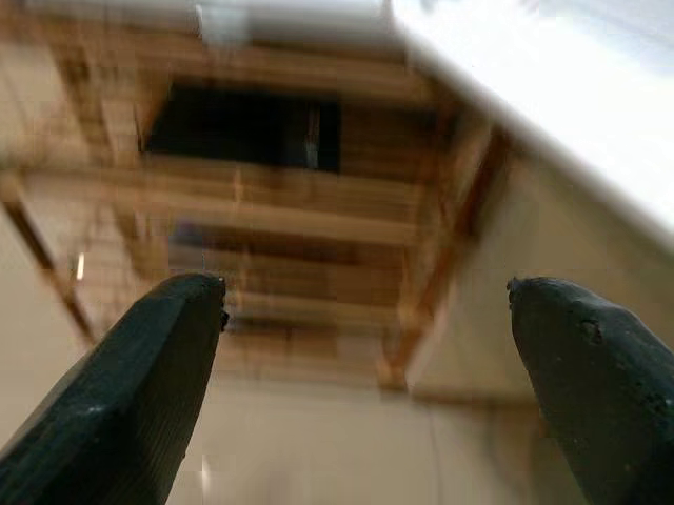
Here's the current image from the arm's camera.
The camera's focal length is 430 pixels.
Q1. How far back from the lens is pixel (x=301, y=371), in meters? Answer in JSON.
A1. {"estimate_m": 0.886}

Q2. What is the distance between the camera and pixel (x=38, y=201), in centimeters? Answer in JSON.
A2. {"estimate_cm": 54.3}

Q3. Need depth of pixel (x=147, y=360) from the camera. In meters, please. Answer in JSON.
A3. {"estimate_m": 0.062}

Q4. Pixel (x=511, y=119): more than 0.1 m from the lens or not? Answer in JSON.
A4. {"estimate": true}

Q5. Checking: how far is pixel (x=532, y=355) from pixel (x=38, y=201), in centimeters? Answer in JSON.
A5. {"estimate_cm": 62.5}

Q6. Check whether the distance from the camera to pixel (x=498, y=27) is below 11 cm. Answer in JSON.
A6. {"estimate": false}

